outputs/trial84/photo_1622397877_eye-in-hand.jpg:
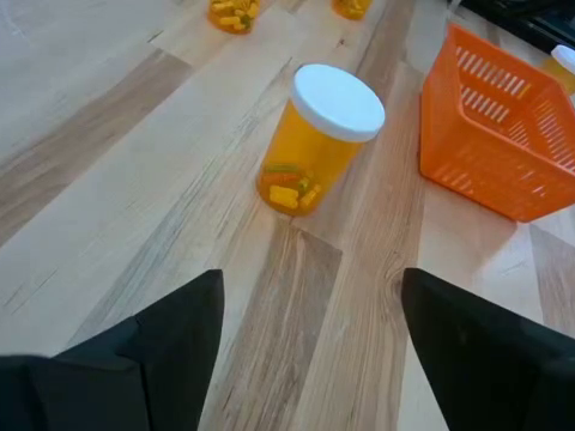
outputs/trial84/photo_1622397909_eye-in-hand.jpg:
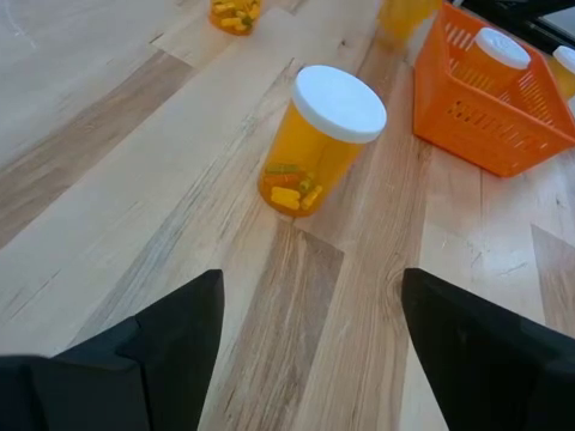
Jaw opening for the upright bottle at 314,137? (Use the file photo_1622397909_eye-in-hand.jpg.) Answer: Approx. 1.5 inches.
